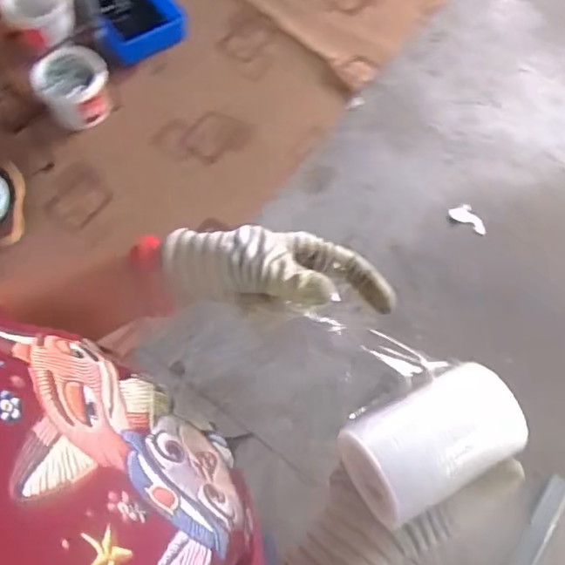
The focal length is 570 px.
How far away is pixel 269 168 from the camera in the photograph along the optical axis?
175.2 cm

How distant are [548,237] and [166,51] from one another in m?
1.31

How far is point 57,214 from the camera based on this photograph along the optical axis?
162.8 cm

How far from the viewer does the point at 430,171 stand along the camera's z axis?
1747mm

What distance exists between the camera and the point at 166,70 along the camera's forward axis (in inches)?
71.34

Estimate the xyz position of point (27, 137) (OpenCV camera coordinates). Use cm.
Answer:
(-73.8, -42.0, 165.8)

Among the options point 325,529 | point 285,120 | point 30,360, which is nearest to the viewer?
point 30,360

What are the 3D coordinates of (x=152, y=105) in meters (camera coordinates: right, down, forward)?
(-0.401, -0.543, 1.762)

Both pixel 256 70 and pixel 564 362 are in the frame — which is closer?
pixel 564 362

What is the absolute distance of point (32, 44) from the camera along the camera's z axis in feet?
5.62

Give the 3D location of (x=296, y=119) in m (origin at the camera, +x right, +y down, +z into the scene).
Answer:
(0.043, -0.521, 1.827)

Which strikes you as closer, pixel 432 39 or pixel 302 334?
pixel 302 334

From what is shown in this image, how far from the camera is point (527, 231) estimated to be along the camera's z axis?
1.71 metres

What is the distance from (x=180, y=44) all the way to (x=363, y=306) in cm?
101.5

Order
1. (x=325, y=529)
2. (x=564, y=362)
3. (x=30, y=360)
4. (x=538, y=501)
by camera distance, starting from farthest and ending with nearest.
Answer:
(x=564, y=362) > (x=538, y=501) > (x=325, y=529) > (x=30, y=360)

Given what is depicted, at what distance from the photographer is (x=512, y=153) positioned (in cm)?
180.9

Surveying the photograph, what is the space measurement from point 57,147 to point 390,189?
987mm

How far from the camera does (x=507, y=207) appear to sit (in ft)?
5.68

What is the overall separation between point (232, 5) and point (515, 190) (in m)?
1.11

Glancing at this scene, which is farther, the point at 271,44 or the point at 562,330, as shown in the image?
the point at 271,44

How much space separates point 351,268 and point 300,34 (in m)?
1.73

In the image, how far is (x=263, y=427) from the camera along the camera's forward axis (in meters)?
1.46

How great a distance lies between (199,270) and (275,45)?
1662mm
